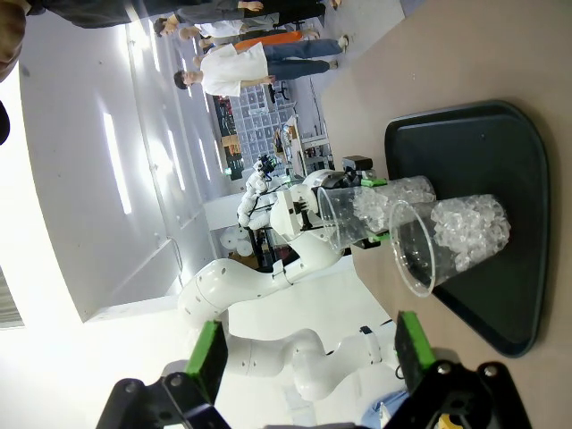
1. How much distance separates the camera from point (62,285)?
180.6 cm
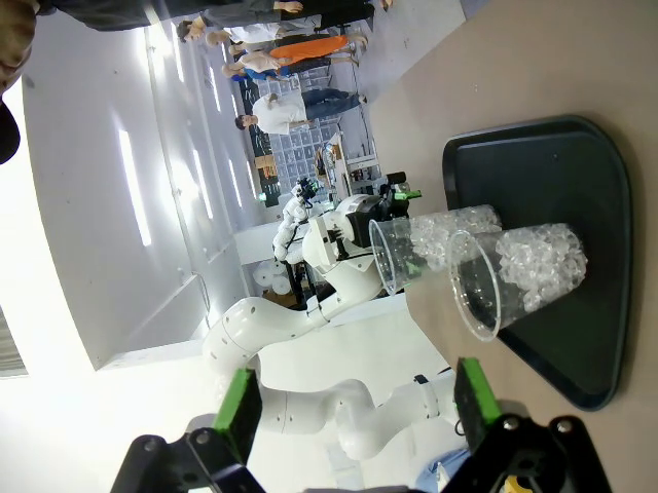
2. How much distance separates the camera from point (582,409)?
26.7 cm
